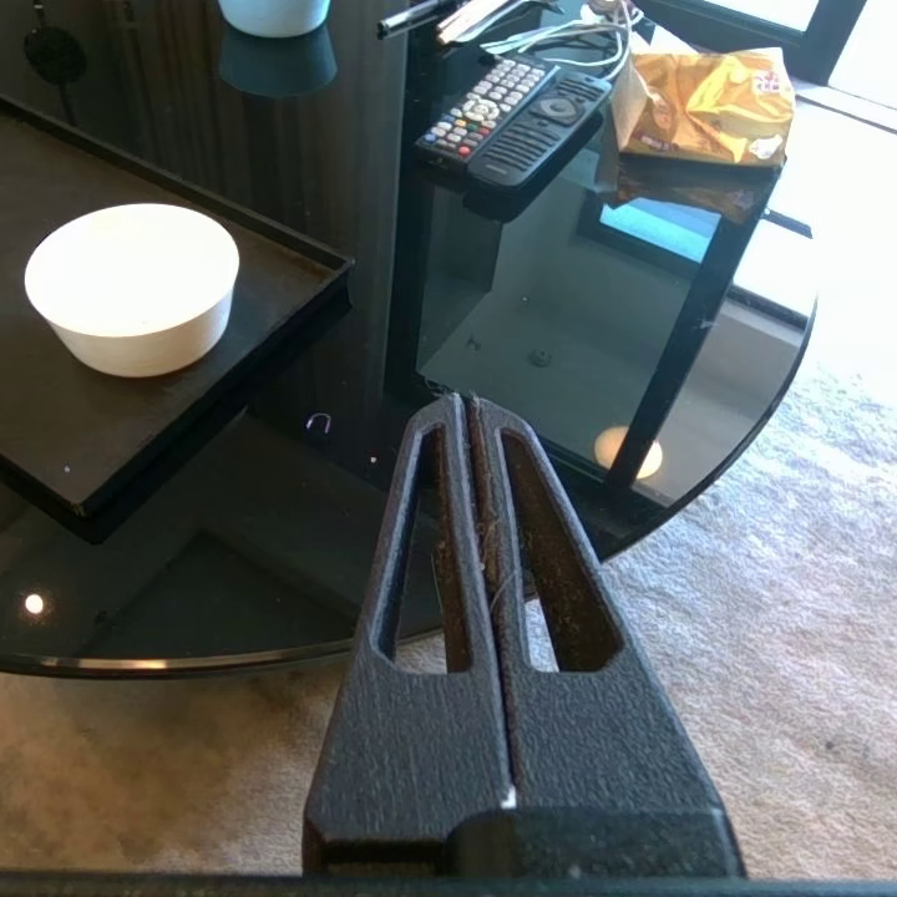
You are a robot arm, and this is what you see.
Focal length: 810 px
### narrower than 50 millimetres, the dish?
no

